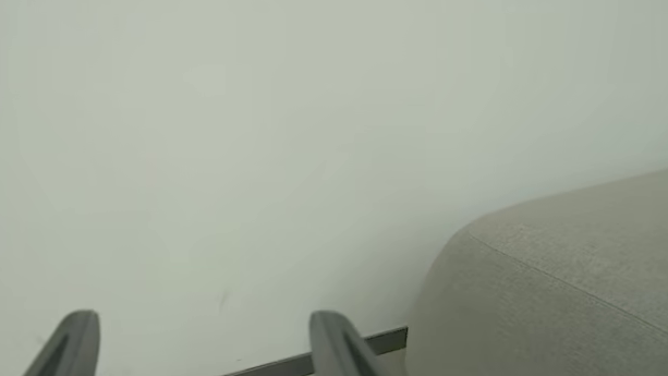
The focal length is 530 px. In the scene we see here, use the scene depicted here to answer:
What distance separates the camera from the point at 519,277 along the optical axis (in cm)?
61.2

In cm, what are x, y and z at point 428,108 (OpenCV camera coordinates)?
(13.6, -11.4, 87.8)

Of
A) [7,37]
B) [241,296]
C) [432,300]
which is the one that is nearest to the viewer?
[7,37]

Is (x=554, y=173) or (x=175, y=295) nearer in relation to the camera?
(x=175, y=295)

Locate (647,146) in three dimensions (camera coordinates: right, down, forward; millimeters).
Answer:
(582, -69, 1154)

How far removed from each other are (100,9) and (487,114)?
1.995ft

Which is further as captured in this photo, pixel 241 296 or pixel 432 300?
pixel 241 296

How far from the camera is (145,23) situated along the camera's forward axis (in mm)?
639

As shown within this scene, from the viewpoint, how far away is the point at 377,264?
0.924 metres

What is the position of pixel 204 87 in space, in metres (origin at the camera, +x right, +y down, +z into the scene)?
(-0.167, -0.129, 0.694)

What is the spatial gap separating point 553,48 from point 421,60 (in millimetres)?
244

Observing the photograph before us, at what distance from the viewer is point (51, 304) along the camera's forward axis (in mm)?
652

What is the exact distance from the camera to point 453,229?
3.226 feet

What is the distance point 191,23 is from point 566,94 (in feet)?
2.121

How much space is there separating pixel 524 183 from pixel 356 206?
0.336 metres

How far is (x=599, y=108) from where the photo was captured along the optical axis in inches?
41.54

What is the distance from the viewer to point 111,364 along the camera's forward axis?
721 mm

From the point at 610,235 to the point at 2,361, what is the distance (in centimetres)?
76.5

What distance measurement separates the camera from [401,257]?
0.947 metres

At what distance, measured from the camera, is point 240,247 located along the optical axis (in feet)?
2.568

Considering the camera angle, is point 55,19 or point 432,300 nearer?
point 55,19

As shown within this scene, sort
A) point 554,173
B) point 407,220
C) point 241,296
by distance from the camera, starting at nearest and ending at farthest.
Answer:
point 241,296, point 407,220, point 554,173

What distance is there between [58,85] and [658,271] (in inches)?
25.96
